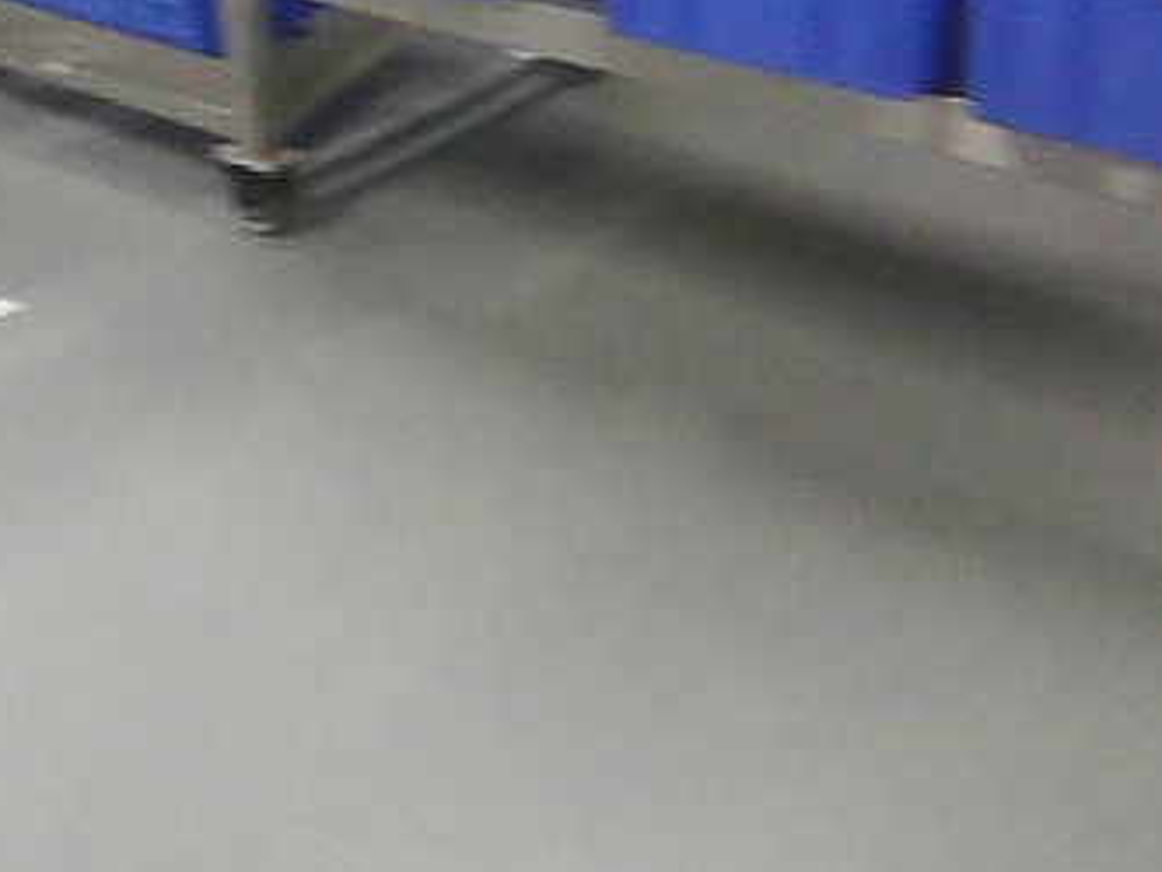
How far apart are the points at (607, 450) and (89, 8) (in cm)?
101.0
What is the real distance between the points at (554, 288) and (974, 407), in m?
0.525
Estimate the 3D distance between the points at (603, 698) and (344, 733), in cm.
20.9
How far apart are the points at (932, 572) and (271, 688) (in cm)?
58.6
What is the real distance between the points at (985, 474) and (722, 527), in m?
0.275
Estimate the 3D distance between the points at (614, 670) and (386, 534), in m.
0.283
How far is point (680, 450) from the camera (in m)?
1.733
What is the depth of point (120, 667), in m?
1.449
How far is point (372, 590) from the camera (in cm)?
153.2
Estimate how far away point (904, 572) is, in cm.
154.3
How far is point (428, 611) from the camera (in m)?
1.499
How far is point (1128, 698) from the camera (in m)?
1.378
